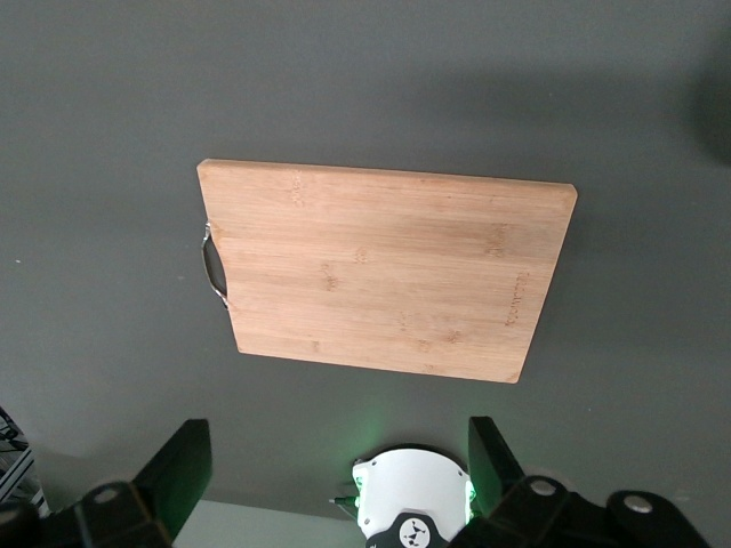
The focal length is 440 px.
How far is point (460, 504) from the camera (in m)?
0.599
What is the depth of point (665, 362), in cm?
47.2
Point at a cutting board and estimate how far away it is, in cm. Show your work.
Position in the image: (388, 267)
Edges: (203, 257), (548, 284)
Size in the image = √((548 - 203)² + (284 - 257)²) = 346 px
Real size ≈ 35.1 cm
Distance = focal length × real size / size in the image = 440 × 35.1 / 346 = 44.6 cm
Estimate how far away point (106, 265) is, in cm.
49.8
